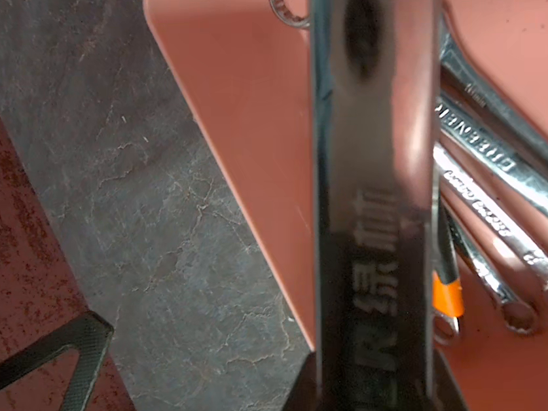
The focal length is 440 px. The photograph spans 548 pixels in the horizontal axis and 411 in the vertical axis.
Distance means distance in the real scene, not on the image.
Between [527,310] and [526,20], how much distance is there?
13.7cm

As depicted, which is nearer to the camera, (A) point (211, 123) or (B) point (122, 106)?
(A) point (211, 123)

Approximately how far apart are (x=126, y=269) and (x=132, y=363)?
132 mm

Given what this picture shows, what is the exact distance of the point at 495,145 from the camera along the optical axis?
0.19 meters

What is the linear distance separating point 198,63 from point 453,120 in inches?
4.85

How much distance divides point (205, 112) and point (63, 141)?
346 millimetres

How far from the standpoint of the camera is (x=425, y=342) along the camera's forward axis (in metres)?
0.07

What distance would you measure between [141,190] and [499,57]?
0.34m

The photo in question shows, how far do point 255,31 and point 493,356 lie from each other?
0.20 meters

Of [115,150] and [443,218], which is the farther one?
[115,150]

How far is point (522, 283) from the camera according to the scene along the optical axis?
214 mm

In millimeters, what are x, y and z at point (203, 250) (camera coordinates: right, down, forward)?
(-55, 32, 409)

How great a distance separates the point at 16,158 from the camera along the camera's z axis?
2.112 feet

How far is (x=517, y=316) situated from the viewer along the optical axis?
22.1 cm

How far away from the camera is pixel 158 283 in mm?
482

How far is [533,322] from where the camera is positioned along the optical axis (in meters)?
0.21

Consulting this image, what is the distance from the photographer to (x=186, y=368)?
0.51 metres

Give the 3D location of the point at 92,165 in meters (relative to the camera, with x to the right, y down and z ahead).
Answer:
(-0.171, -0.042, 0.481)

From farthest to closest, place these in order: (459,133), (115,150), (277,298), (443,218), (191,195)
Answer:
(115,150) → (191,195) → (277,298) → (443,218) → (459,133)

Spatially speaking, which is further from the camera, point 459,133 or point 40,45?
point 40,45

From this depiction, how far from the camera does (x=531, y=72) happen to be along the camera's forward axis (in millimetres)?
171

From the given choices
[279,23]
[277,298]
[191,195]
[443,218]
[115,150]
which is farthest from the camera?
[115,150]

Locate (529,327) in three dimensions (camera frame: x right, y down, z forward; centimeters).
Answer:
(13.2, 5.9, 21.7)
